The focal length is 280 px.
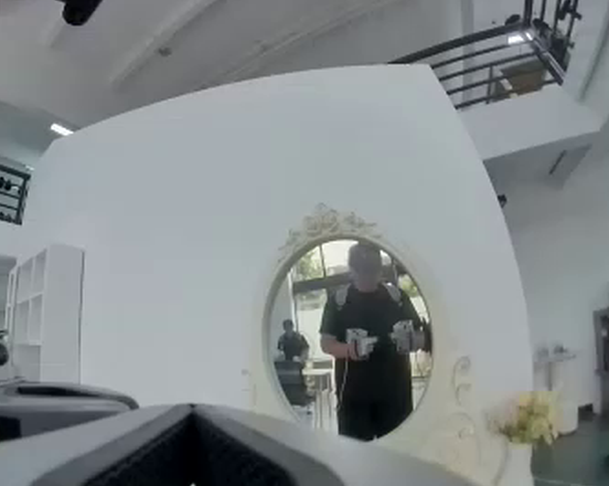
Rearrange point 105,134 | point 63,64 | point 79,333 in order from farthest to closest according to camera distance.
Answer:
point 63,64
point 105,134
point 79,333

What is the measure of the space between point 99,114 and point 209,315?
527.2 centimetres

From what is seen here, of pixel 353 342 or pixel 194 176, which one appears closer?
pixel 353 342

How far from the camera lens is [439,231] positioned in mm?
754

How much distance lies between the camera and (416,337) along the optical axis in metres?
0.71

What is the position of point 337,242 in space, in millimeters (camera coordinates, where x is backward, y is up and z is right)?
(-851, 3, 98)

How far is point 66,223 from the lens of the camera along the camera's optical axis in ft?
5.19

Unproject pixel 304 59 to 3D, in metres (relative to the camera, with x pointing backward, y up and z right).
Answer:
(-4.182, 2.914, 0.157)

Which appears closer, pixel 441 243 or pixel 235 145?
pixel 441 243

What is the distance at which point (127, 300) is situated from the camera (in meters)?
1.11

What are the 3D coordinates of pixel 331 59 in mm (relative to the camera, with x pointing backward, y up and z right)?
(-4015, 2757, 556)

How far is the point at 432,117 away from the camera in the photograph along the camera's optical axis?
845 millimetres

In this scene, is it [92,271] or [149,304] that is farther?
[92,271]

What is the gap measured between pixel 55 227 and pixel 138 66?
3.66 metres

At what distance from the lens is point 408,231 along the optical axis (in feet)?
2.56

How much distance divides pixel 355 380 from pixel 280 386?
0.733ft

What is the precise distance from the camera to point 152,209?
1196 mm

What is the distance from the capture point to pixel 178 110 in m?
1.33

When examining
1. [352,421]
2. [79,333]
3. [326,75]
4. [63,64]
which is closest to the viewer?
[352,421]

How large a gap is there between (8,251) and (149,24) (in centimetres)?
407.8

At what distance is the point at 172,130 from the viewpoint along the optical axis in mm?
1296

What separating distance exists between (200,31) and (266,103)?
13.182 ft

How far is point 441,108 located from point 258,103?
2.230ft
